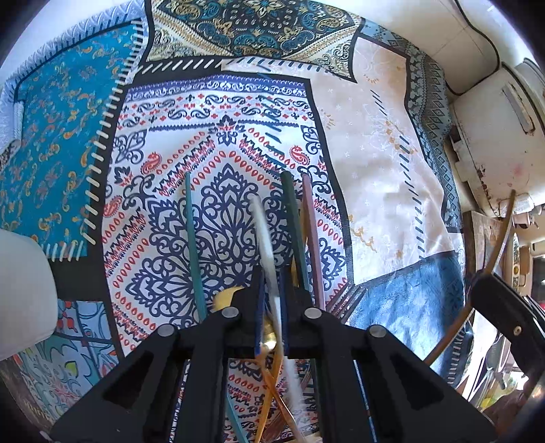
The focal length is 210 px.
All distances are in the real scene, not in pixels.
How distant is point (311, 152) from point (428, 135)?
22.9 centimetres

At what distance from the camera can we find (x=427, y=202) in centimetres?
18.7

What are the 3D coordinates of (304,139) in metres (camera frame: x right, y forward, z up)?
(0.026, 0.159, 0.064)

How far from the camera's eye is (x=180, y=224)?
0.122 m

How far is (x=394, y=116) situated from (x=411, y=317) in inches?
9.23

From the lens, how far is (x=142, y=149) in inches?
4.80

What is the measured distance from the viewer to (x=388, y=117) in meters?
0.205

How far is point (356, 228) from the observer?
0.152 metres

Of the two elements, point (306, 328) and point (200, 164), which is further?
point (200, 164)

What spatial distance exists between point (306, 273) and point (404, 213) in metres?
0.129

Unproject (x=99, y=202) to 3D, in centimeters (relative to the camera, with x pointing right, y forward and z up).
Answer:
(-11.9, 10.7, 1.2)

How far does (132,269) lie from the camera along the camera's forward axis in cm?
10.8

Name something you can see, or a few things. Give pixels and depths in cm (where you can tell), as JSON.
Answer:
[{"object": "teal chopstick", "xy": [192, 238], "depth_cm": 12.1}, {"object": "white cup", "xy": [24, 292]}, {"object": "white chopstick", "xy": [262, 232], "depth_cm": 12.3}, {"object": "gold spoon", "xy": [226, 296]}, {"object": "patterned cloth", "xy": [385, 159], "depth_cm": 18.1}]

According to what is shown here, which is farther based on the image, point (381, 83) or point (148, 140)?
point (381, 83)

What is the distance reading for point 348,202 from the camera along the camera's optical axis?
15.5cm

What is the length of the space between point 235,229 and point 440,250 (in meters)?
0.221

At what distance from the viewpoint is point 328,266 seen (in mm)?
140

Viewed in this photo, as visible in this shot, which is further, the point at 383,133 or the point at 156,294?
the point at 383,133
